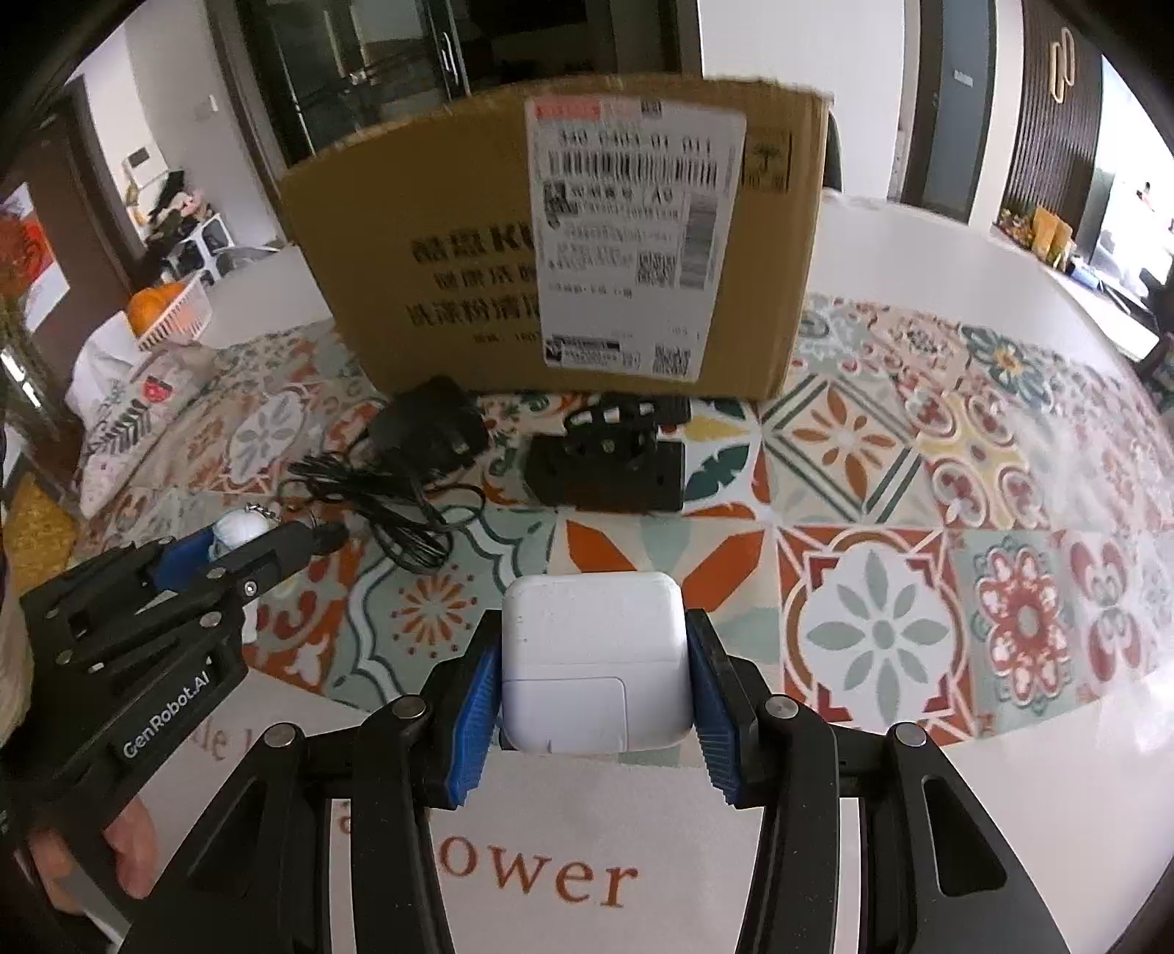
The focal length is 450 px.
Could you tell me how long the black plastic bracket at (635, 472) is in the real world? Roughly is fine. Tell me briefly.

I make the black plastic bracket at (635, 472) about 0.07 m.

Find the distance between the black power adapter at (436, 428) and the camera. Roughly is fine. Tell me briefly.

Somewhere near 0.20 m.

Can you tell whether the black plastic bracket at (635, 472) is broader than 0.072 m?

Nope

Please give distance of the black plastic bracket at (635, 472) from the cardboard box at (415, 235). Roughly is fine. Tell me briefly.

Roughly 0.14 m in a straight line.

